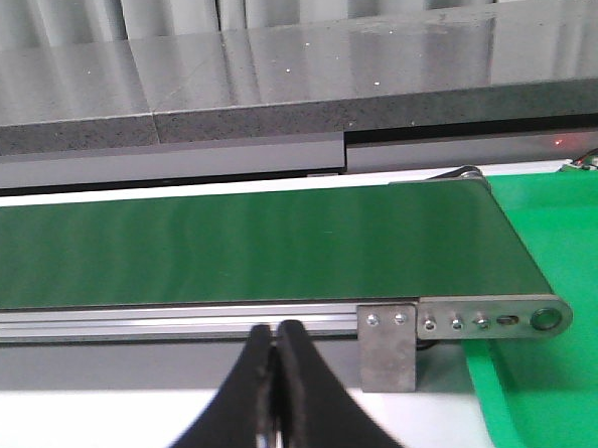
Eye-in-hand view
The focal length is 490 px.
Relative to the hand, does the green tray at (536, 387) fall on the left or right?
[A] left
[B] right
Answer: B
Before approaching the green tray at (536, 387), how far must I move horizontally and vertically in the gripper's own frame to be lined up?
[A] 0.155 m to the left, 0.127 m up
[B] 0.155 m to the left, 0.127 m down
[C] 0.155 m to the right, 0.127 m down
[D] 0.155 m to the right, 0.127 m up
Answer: C
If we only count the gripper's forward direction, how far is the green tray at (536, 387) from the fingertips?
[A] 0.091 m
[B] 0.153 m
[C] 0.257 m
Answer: B
